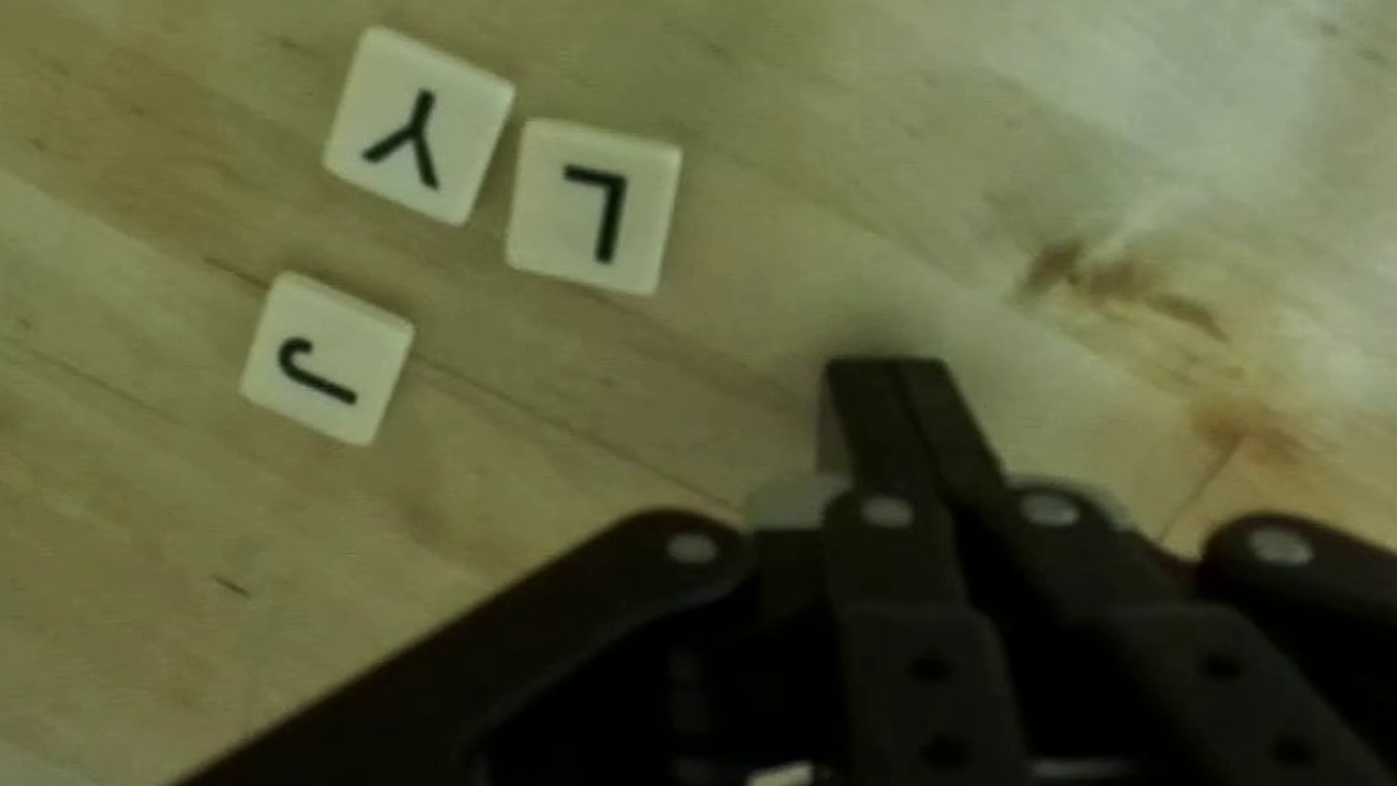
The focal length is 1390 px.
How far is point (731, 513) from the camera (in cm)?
18.4
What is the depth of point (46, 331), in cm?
18.7
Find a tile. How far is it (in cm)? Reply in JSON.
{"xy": [595, 179], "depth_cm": 16.4}
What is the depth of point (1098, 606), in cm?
10.8
